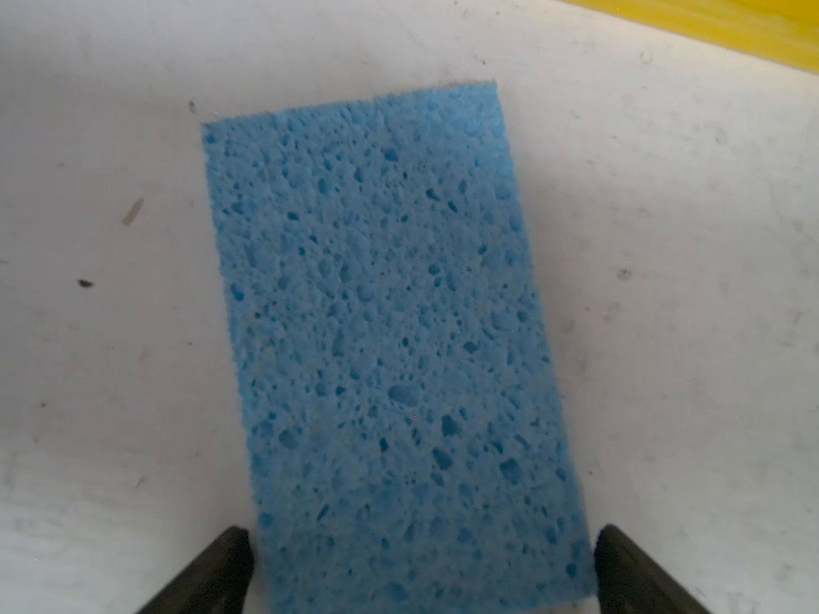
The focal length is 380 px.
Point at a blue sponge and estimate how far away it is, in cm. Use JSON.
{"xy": [423, 521], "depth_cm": 8.8}
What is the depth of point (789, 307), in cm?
10.8
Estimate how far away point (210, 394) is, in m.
0.101
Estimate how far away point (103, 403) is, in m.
0.099
